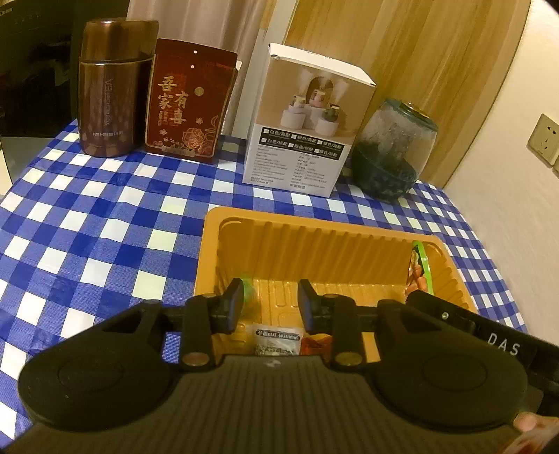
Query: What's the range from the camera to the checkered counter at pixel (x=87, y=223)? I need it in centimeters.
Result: 23.1 cm.
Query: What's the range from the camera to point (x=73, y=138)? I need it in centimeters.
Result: 31.9 cm.
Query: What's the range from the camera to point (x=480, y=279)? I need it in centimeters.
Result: 35.6 cm.
